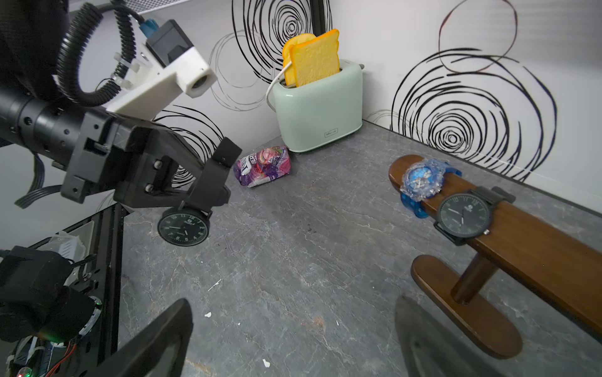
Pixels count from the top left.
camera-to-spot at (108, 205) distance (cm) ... 58.1
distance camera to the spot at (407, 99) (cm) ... 54.2
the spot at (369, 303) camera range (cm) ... 30.0
